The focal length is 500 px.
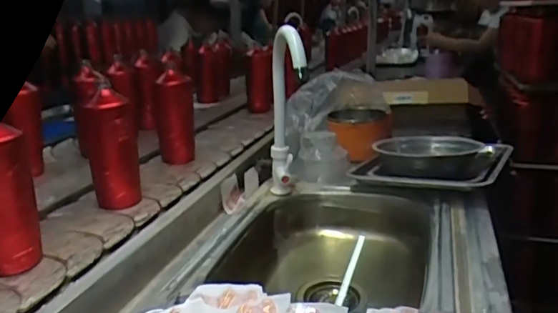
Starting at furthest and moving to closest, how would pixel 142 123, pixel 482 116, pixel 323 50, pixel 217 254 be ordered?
1. pixel 323 50
2. pixel 482 116
3. pixel 142 123
4. pixel 217 254

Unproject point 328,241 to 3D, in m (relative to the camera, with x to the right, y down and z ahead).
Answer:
(0.085, 0.147, 0.857)

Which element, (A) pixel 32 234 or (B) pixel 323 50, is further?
(B) pixel 323 50

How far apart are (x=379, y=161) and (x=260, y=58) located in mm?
572

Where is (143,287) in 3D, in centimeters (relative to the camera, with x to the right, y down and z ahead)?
(-18.6, 18.0, 68.3)

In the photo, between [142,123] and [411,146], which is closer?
[411,146]

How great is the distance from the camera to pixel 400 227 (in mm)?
920

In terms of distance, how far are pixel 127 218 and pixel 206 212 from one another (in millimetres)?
159

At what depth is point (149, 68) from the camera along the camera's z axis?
1.291 metres

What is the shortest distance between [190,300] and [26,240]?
0.248 meters

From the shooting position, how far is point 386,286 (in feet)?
2.470

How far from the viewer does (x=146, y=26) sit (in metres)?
2.609

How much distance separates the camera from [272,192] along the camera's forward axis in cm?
96.9

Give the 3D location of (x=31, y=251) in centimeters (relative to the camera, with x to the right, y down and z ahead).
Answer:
(-32.8, 12.7, 66.2)

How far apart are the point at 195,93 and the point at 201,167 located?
75.7 centimetres

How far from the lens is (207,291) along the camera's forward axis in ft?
1.908

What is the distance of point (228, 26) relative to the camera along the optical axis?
252.2 centimetres

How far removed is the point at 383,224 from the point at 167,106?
50.4 centimetres

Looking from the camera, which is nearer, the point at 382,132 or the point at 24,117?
the point at 24,117

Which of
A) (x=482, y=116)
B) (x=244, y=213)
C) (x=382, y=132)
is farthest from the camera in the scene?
(x=482, y=116)

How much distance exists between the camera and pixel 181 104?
3.399ft

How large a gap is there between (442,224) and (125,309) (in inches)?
19.28

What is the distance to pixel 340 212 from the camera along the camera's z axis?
0.974 metres
